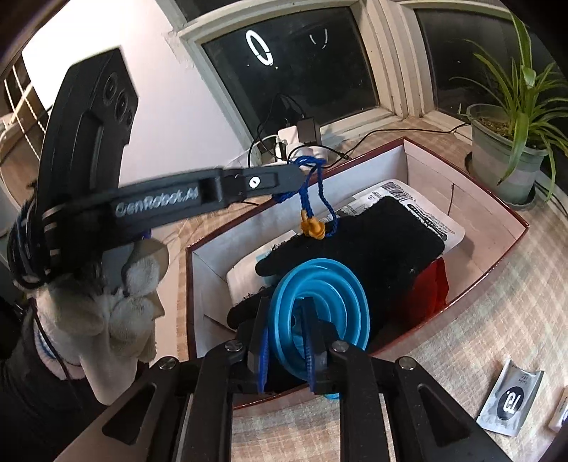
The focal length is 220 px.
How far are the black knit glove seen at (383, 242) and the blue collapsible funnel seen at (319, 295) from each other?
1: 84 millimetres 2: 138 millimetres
1

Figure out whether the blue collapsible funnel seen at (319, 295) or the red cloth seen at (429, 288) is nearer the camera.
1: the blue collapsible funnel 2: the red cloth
1

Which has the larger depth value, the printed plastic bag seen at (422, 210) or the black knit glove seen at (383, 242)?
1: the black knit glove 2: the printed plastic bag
2

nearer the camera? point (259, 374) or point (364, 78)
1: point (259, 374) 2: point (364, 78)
1

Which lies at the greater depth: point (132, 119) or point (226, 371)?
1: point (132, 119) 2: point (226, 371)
1

